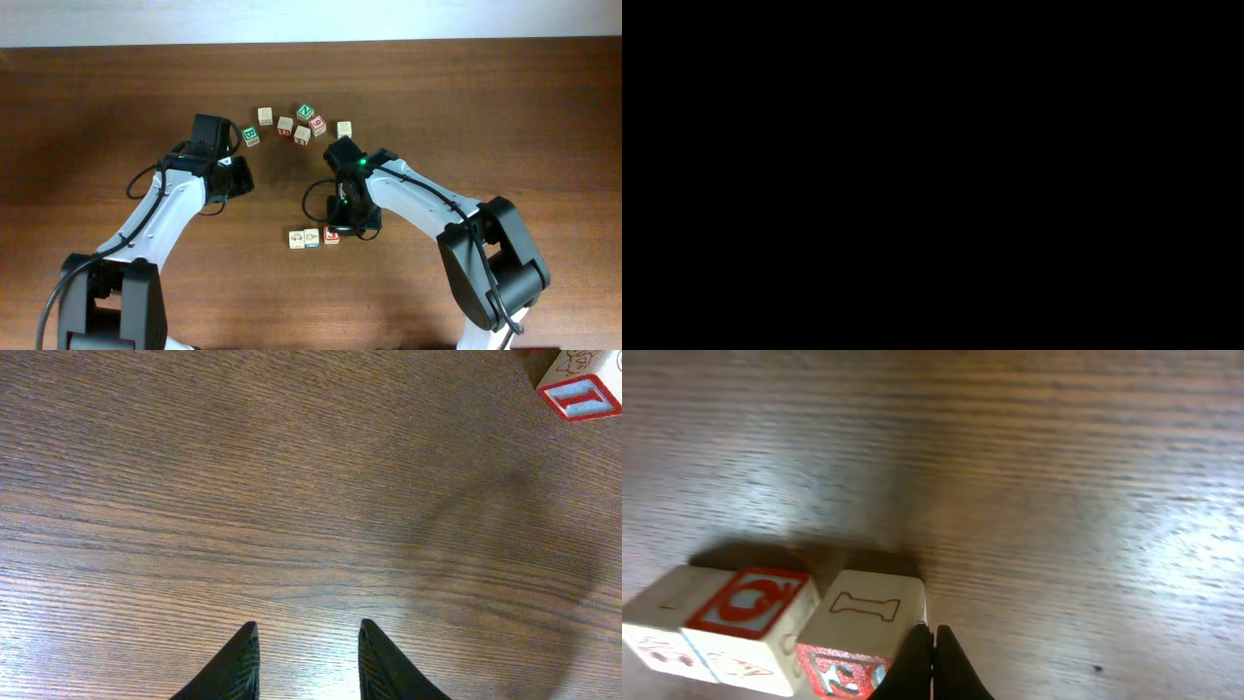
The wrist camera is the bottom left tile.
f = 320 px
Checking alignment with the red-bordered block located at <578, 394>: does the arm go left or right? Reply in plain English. Right.
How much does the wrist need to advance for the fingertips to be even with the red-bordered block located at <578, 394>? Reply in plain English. 9.9 centimetres along the approach axis.
